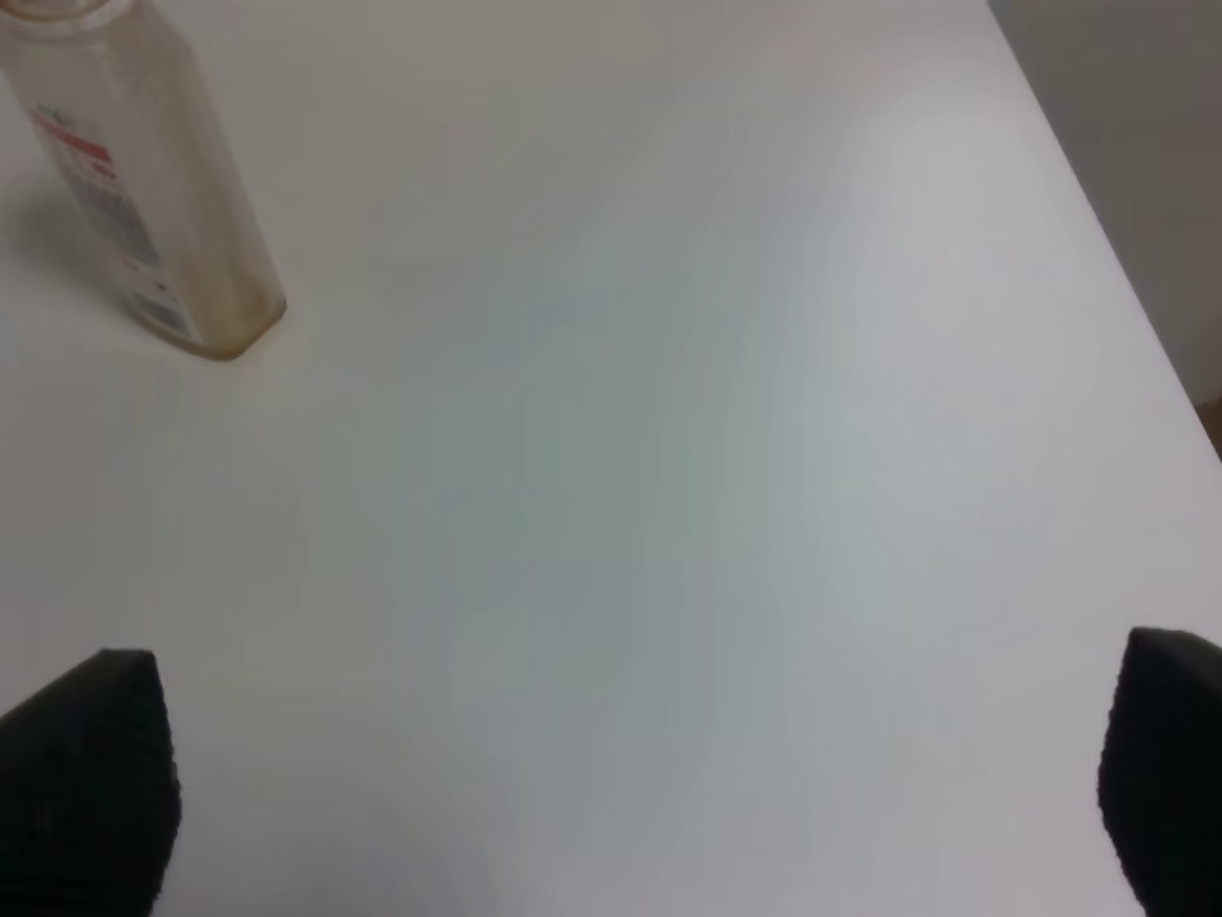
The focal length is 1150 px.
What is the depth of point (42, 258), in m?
0.457
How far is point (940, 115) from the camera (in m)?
0.497
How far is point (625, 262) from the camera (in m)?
0.451
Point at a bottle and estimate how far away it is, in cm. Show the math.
Position in the image: (144, 191)
Endpoints: (74, 201), (219, 124)
Size in pixels = √((219 − 74)² + (201 − 124)²) = 164 px
Physical size ≈ 5.6 cm
Distance = focal length × physical size ÷ size in pixels = 1150 × 5.6 ÷ 164 = 39.3 cm
